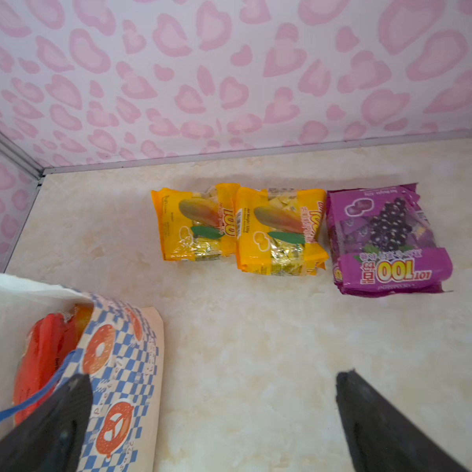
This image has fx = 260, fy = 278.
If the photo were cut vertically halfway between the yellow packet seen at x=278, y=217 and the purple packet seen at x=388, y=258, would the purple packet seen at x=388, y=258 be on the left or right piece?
right

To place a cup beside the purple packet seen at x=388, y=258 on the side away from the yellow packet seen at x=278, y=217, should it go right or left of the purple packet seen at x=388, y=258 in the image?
right

